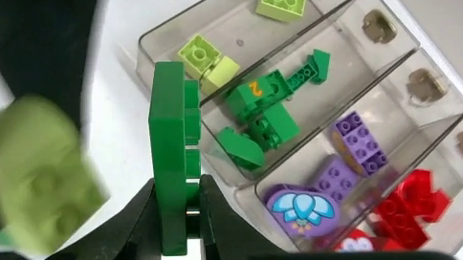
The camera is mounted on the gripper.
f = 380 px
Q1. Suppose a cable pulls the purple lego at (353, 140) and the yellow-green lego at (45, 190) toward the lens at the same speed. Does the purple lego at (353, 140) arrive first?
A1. No.

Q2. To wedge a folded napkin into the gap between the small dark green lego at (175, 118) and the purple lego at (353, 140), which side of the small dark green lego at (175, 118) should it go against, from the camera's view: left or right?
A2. Right.

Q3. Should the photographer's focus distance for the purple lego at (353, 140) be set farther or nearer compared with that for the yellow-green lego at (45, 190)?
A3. Farther.

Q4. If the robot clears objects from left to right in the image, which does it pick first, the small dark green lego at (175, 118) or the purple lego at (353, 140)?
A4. The small dark green lego.

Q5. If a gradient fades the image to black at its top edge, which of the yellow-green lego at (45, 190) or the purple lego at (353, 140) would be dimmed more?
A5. The purple lego.

